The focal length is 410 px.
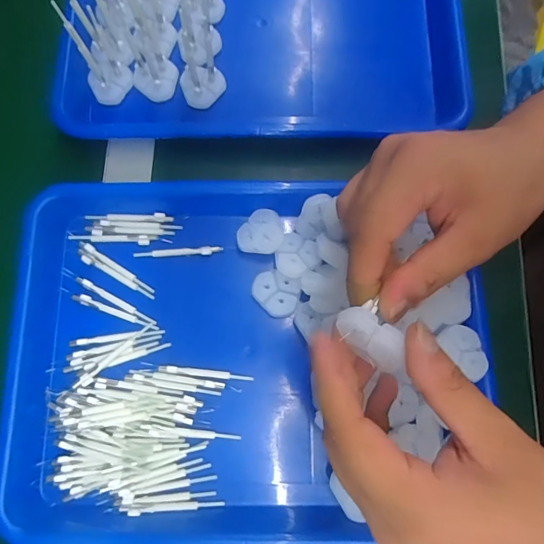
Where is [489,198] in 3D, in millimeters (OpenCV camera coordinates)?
(106, -36, 209)

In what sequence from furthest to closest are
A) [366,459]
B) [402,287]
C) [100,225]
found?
1. [100,225]
2. [402,287]
3. [366,459]

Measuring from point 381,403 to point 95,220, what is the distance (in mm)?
247

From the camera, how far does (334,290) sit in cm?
29.4

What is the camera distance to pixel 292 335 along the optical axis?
0.312m

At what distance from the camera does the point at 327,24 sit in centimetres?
37.6

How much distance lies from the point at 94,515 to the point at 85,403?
0.073 m

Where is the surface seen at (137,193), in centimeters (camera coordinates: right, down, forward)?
(-10.4, -6.1, 31.4)

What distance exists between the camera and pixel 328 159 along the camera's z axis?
35.7 cm

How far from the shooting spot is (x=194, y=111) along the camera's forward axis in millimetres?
346

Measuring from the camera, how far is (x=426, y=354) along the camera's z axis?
0.185 meters

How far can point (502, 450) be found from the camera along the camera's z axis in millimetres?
181

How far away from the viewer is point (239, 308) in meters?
0.313

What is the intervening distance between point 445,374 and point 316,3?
351 mm

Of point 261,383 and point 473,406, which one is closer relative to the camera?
point 473,406

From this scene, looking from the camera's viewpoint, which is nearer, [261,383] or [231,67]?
[261,383]

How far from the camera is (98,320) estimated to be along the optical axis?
30.5 centimetres

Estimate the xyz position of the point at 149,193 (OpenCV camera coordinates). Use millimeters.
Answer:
(-95, -61, 315)

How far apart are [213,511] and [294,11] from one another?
16.35 inches

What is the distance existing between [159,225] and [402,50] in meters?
0.262

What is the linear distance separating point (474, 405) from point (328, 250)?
0.149 metres

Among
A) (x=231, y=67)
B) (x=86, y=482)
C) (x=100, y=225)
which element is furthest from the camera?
(x=231, y=67)
